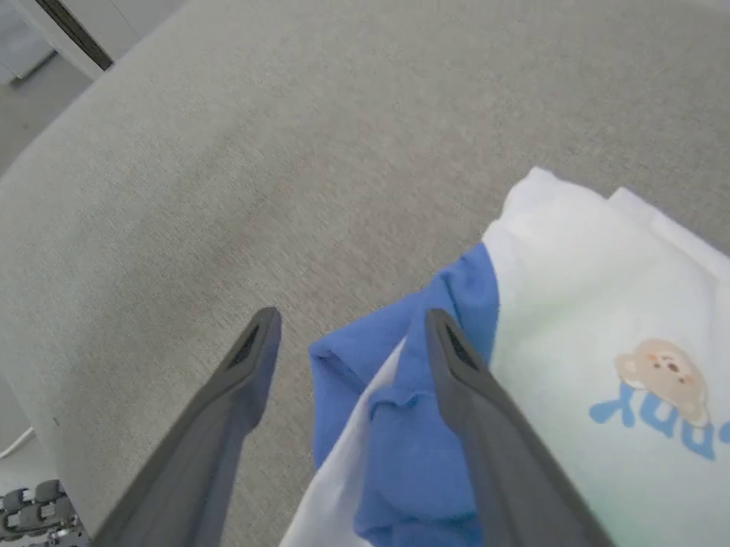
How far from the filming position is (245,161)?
23.6cm

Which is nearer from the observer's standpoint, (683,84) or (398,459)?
(398,459)

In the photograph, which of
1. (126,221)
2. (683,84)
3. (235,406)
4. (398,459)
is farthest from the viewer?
(126,221)

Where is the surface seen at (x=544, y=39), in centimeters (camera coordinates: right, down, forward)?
(10.4, -13.7, 21.6)

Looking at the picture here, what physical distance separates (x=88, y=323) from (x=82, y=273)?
1.45 inches

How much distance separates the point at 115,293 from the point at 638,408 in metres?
0.266

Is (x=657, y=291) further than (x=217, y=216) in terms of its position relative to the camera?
No

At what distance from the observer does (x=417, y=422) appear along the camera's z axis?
12.4cm

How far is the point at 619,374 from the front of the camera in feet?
0.456

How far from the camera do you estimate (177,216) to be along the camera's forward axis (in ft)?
0.756

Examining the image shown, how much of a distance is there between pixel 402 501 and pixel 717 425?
4.41 inches

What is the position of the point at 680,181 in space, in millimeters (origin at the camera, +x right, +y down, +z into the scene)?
(141, -41, 167)

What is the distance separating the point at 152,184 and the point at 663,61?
310mm

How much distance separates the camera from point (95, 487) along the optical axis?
0.617ft

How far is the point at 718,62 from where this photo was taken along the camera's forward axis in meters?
0.184

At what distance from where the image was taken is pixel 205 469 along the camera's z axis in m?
0.064

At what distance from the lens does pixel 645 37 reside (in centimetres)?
20.1
